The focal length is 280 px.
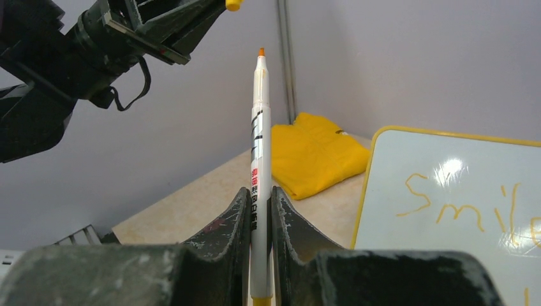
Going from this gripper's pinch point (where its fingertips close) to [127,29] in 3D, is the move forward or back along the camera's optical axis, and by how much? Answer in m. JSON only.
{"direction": "forward", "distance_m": 0.070}

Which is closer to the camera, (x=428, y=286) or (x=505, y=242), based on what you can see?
(x=428, y=286)

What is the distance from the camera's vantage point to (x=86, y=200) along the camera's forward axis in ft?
2.156

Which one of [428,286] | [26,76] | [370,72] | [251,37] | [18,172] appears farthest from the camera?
[251,37]

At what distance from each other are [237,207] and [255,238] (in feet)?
0.068

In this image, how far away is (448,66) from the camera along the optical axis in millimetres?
624

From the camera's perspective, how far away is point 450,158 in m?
0.357

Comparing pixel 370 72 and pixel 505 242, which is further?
pixel 370 72

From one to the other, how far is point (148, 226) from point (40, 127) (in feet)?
1.443

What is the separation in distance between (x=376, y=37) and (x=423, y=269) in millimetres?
795

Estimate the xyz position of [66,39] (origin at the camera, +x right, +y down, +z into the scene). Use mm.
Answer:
(-191, -108, 254)

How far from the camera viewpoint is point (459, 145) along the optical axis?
1.161 ft

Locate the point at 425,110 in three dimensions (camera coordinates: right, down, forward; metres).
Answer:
(0.400, -0.114, 0.707)

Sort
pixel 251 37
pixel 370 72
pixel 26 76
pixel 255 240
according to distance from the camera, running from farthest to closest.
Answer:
pixel 251 37 → pixel 370 72 → pixel 26 76 → pixel 255 240

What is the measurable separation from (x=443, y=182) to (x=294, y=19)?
0.708m

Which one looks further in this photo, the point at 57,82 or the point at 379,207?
the point at 379,207

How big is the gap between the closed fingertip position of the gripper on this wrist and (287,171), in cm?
56.9

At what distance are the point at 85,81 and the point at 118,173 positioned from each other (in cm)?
47.4

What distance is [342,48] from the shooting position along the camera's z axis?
796mm

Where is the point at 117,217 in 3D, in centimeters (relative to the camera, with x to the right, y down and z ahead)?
(-40.5, 16.5, 72.0)

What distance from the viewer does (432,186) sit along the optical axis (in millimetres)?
365

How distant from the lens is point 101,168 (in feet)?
2.157

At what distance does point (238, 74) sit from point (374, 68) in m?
0.395

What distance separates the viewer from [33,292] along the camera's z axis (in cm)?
3.0

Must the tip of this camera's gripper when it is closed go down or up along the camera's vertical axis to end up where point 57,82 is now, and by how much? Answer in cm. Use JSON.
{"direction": "up", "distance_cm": 9.1}

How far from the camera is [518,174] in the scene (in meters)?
0.321

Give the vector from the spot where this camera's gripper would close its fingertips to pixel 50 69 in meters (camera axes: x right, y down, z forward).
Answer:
(-0.205, -0.101, 0.110)
